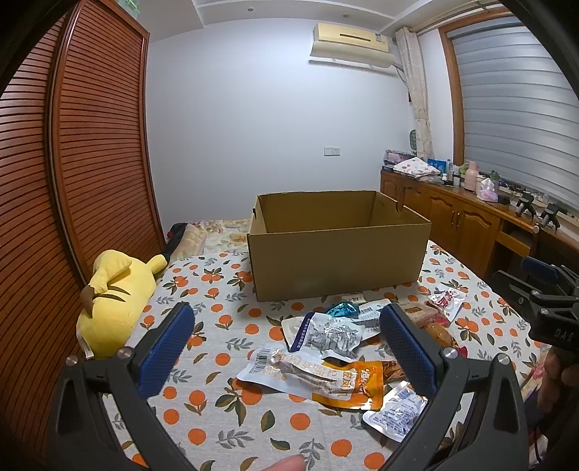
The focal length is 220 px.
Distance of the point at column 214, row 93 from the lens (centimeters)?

Looks like 169.4cm.

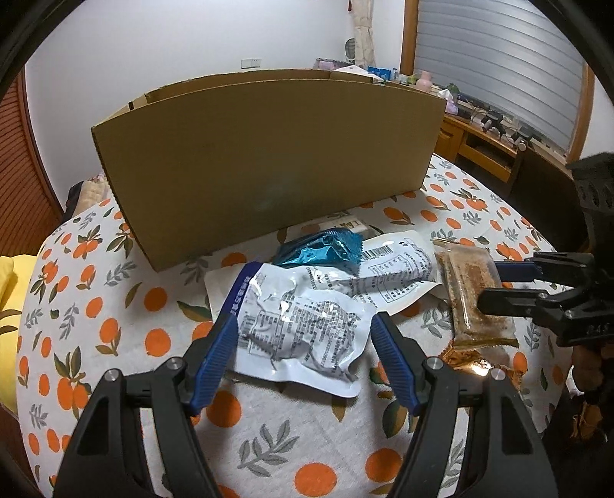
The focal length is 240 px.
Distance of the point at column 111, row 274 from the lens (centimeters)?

Looks like 15.5cm.

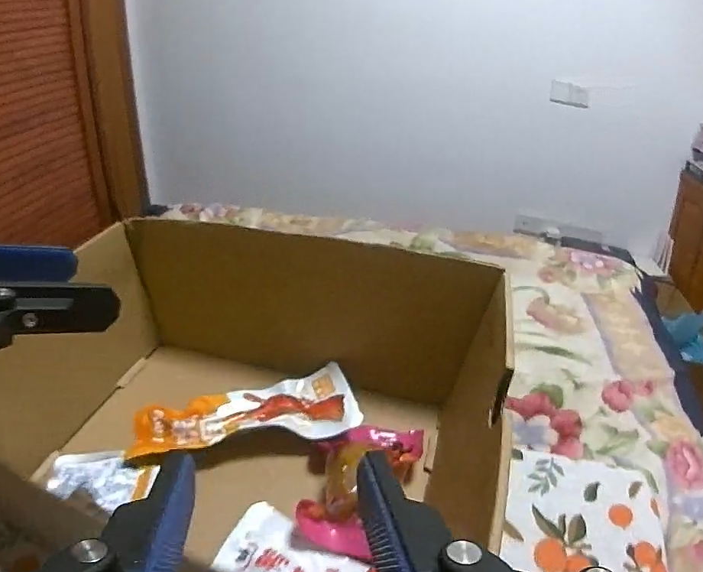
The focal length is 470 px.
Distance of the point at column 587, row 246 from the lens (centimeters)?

Looks like 191.4cm.

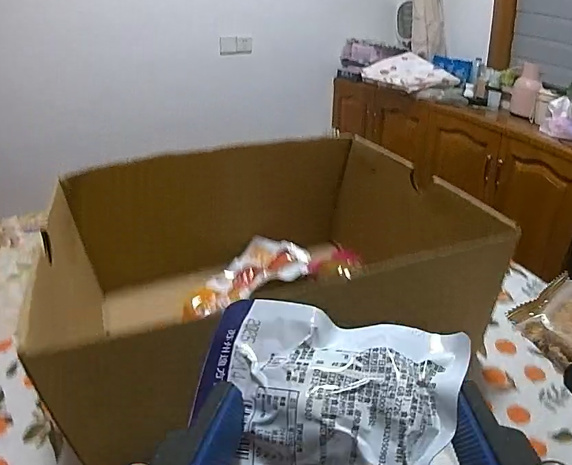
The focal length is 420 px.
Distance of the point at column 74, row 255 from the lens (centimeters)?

Looks like 31.6cm.

